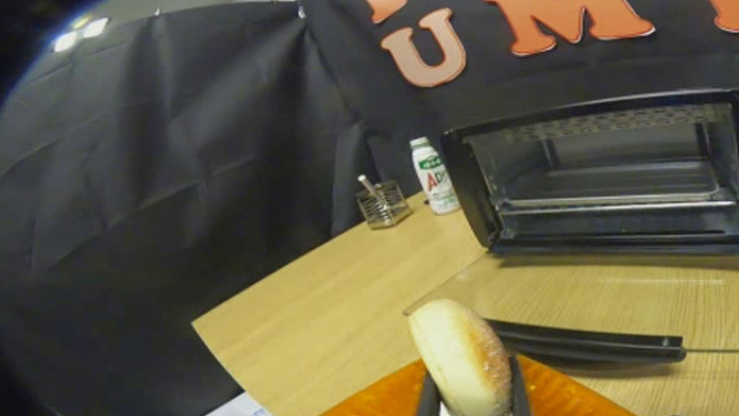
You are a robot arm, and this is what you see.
Say which is more distant from the camera: the orange plate seen at x=381, y=403 or the spot at x=271, y=259.

the spot at x=271, y=259

Estimate the distance that separates the orange plate seen at x=381, y=403 and the spot at x=316, y=56. (in millimetres) No need to be exact.

1352 mm

The spot at x=578, y=5 — depth in millimetres? No need to be exact.

533 mm

How much distance separates the camera from the spot at x=724, y=93 in millimetres? No need to be exact.

131 mm

How far is it from the spot at x=271, y=259 over to the spot at x=303, y=231 in millimetres? No need to be exact.

163 mm

Is the spot at x=316, y=56 less than 2000 mm out from the lens? Write 1 for yes and 0 for no.

1

